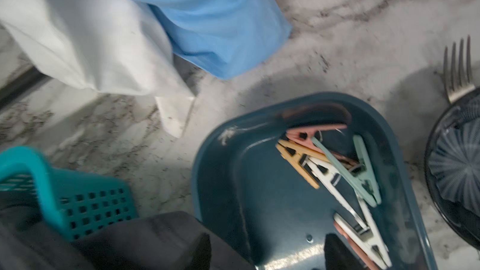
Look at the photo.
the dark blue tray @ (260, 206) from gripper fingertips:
12.9 centimeters.
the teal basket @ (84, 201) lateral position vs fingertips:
Left 17.1 centimeters.
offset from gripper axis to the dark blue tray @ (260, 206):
Left 1.0 centimeters / down 7.9 centimeters.
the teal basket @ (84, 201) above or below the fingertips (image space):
Above.
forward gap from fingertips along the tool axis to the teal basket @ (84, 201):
7.5 centimeters.
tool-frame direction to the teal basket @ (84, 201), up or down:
Down.
